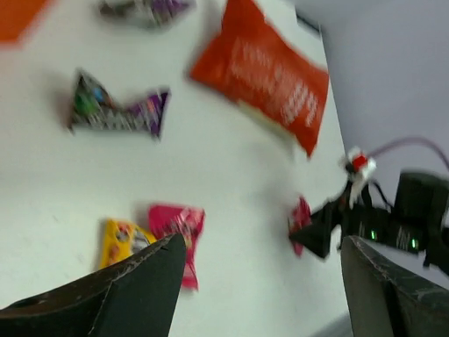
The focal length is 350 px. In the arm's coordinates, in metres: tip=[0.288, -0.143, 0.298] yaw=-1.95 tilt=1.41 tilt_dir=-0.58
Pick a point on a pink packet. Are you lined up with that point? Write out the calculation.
Pink packet: at (168, 219)
Spot straight below the gripper: (40, 299)
Gap right in the image: about 0.103 m
Gap up in the image: about 0.103 m
Image right, in the arm's axes = (cos(yaw), sin(yaw)) = (cos(-1.95), sin(-1.95)) = (-0.370, -0.929)
Image up, in the arm's axes = (-sin(yaw), cos(yaw)) = (0.929, -0.370)
Move = gap right * image right + gap up * image up = 0.103 * (-0.370, -0.929) + 0.103 * (0.929, -0.370) = (0.058, -0.134) m
Goal = tip + move = (0.288, -0.143) + (0.058, -0.134) = (0.346, -0.277) m
Distance to move = sqrt(0.058^2 + (-0.134)^2) = 0.146 m
Lined up (within 0.02 m)? 0.146 >= 0.02, so no
